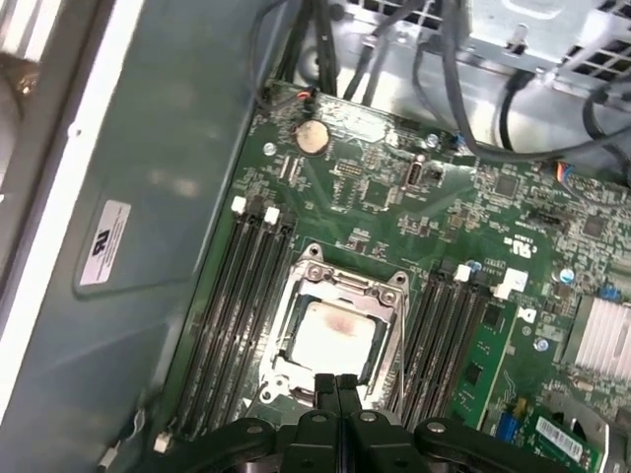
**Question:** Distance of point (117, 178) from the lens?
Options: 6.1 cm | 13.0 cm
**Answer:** 13.0 cm

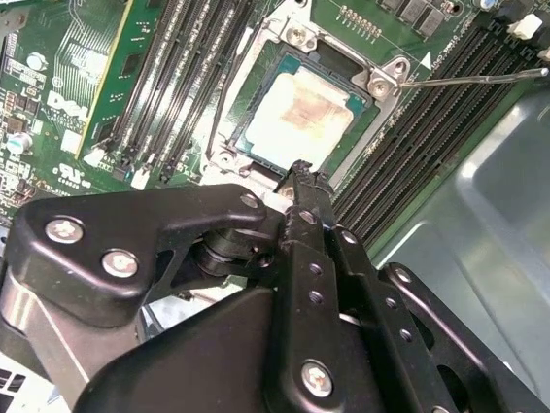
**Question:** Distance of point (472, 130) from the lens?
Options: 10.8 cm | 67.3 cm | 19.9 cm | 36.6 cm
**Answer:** 19.9 cm

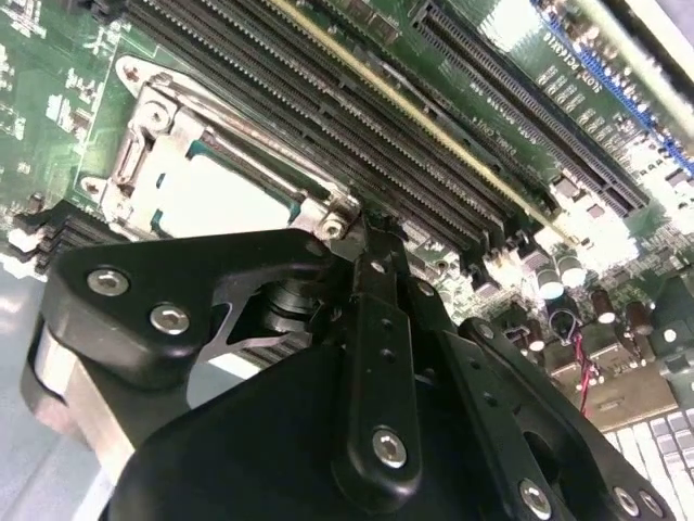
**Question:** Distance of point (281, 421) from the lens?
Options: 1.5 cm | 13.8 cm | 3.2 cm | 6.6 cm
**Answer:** 6.6 cm

